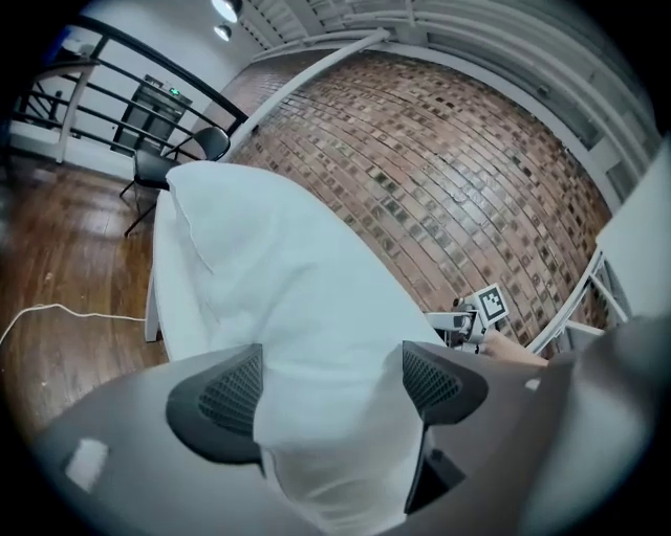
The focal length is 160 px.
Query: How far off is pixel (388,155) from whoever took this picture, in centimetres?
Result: I'd say 63.9 centimetres.
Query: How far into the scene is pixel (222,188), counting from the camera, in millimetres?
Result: Roughly 138 millimetres.
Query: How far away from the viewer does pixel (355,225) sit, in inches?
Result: It's 26.6 inches away.
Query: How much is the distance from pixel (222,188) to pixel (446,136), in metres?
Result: Estimated: 0.939 metres.
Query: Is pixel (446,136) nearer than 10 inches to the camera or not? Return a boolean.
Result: False
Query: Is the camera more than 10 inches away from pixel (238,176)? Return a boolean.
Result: False
